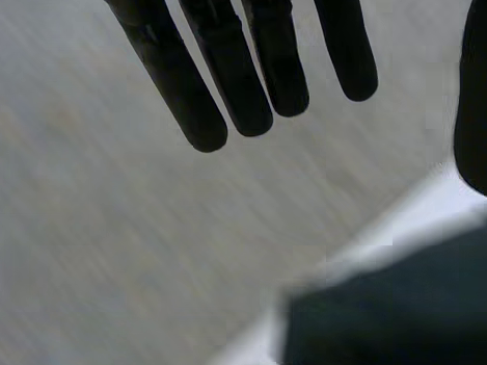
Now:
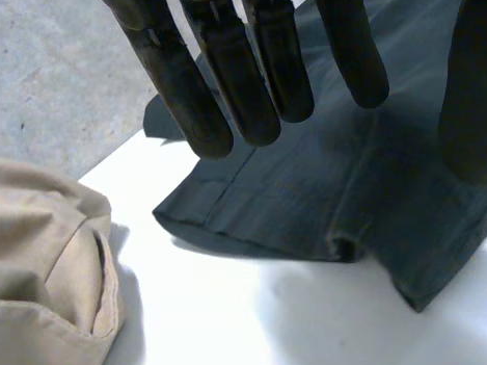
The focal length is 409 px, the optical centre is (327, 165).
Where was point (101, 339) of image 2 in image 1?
out of view
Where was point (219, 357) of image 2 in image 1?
out of view
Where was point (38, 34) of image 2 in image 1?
[245, 197]
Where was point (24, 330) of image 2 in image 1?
out of view
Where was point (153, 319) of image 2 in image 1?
out of view
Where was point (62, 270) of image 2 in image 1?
out of view
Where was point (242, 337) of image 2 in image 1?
out of view
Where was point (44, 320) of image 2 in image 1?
out of view
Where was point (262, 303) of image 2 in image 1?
out of view
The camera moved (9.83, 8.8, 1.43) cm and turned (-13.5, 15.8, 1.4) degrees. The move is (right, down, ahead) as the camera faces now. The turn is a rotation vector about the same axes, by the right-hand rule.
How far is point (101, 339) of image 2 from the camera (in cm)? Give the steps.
Same point in image 1: out of view, so can't triangulate
Depth by eye ~ 18.1 cm
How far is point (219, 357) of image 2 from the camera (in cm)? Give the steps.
Same point in image 1: out of view, so can't triangulate
Depth by eye ~ 17.6 cm
